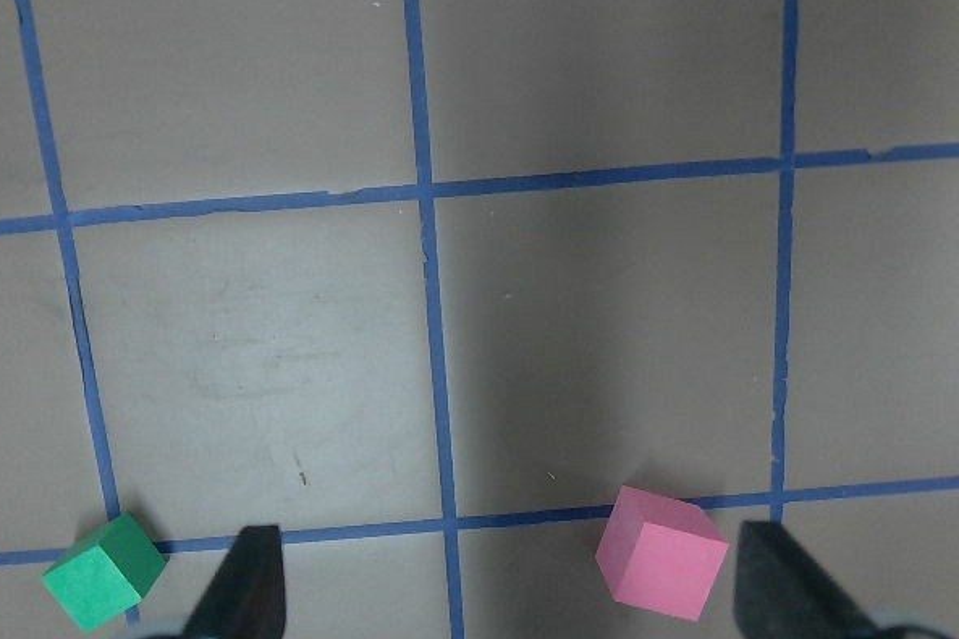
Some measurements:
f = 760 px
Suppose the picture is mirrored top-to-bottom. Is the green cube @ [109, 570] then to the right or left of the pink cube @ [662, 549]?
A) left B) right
A
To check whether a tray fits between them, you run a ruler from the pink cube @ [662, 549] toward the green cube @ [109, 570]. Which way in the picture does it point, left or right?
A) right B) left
B
